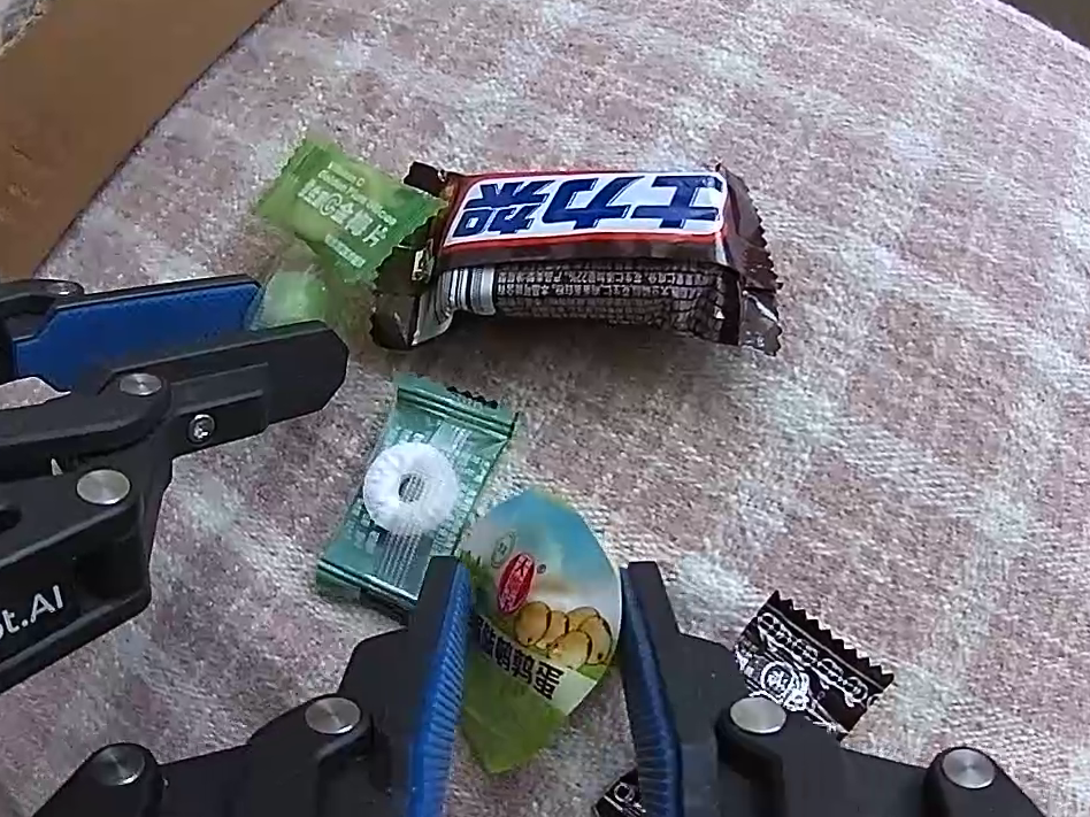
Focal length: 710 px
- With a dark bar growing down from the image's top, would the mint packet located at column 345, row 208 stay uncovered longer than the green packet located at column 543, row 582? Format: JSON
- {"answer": "no"}
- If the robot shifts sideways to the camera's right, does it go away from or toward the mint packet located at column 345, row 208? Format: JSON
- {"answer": "away from"}
